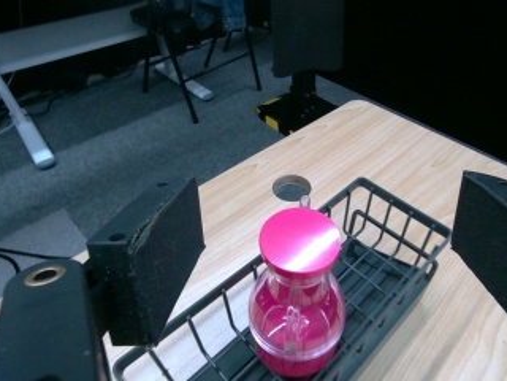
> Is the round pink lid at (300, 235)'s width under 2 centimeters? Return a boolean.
false
